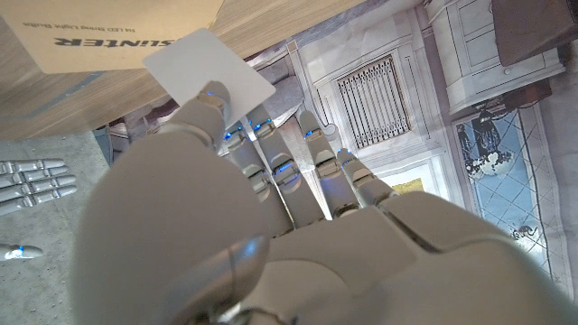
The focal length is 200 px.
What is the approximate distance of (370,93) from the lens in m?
0.54

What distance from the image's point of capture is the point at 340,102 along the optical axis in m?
0.56

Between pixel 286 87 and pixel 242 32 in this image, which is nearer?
pixel 242 32

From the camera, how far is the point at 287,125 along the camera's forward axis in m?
0.62

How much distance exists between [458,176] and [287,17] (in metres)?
0.56

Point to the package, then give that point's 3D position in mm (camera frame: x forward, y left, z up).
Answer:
(90, 36), at (178, 173, 108)

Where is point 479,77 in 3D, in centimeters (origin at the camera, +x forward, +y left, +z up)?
(47.6, -45.7, 20.0)

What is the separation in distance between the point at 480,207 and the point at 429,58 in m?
0.38

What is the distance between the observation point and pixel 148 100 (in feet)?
2.25

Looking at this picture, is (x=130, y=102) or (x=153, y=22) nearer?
(x=153, y=22)

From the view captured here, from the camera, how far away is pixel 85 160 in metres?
0.81

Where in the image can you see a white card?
(208,66)

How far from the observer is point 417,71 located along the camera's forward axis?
504 millimetres

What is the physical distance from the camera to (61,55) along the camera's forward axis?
0.622 feet

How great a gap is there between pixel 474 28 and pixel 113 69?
698 mm

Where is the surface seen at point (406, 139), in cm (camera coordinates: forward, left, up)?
(53.7, -32.2, 7.3)

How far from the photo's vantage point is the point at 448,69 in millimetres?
488

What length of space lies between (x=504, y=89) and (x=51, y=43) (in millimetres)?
771

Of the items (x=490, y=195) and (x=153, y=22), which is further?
(x=490, y=195)
